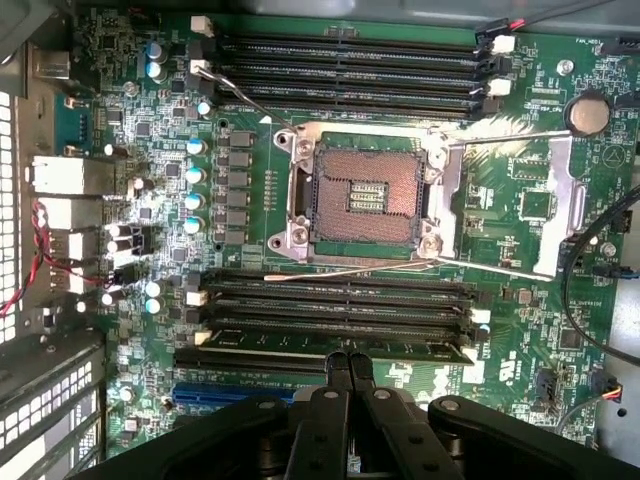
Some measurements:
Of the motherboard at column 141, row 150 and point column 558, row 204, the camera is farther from the motherboard at column 141, row 150.
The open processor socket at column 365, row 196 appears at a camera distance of 0.211 m.
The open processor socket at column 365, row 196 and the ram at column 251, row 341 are 0.096 m apart.
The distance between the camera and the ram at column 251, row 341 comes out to 0.201 m.
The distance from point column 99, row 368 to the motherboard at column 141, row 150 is 0.124 m.
